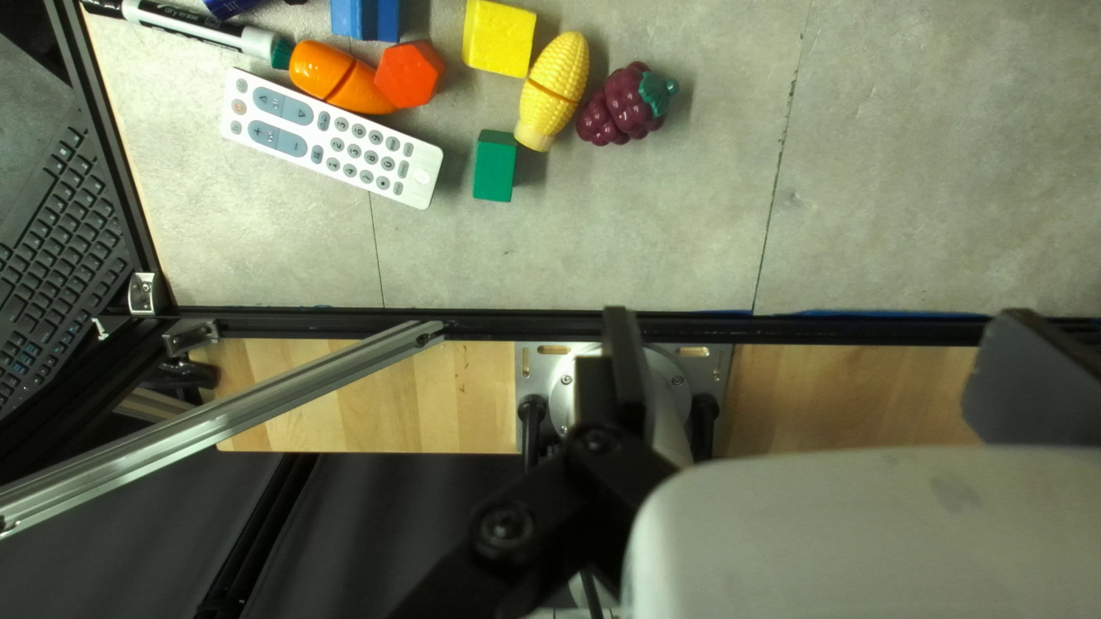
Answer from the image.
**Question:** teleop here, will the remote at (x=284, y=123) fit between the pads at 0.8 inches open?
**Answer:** Nope

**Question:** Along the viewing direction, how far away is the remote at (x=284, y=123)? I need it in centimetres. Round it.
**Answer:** Close to 42 centimetres.

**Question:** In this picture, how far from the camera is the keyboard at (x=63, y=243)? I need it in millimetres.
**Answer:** It's about 481 millimetres away.

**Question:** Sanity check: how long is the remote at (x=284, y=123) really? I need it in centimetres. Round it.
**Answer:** 15 centimetres.

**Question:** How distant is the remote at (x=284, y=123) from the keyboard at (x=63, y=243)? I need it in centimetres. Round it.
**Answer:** Somewhere around 23 centimetres.

